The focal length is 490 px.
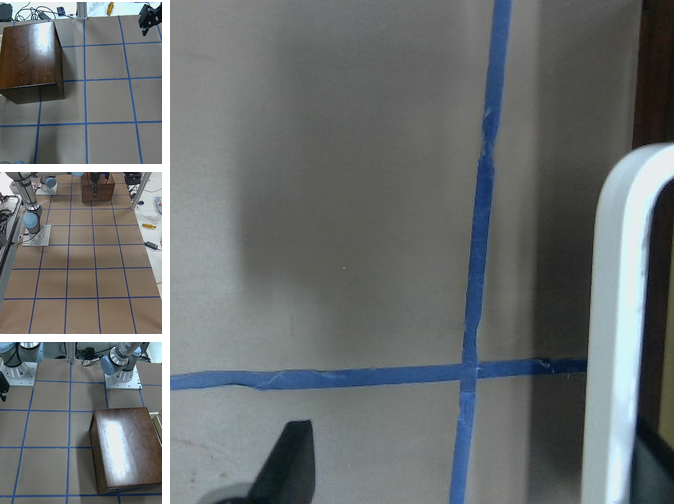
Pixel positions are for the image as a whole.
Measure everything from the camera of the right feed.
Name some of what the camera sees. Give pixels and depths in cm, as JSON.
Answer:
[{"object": "white handle", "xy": [617, 316], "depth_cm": 15.0}]

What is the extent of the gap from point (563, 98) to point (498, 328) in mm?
137

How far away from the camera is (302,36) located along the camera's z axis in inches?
9.25

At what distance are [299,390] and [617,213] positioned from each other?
187 mm

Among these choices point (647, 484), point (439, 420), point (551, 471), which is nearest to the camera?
point (647, 484)

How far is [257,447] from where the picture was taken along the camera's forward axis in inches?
10.23

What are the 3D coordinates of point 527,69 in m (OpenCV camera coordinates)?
(0.058, -0.100, 0.268)

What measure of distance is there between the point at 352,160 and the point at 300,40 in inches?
2.42

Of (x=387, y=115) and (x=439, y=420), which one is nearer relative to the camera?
(x=387, y=115)

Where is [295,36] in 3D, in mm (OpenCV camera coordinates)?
(-61, -104, 234)

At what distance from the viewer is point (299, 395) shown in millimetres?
262

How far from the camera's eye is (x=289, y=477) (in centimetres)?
12.0

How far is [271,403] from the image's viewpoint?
10.17 inches

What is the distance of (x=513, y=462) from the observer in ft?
0.999

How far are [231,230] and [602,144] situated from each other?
0.212 m

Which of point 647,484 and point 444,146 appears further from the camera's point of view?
point 444,146

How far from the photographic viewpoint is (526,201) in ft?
0.919

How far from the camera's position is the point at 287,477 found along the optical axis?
0.118 m
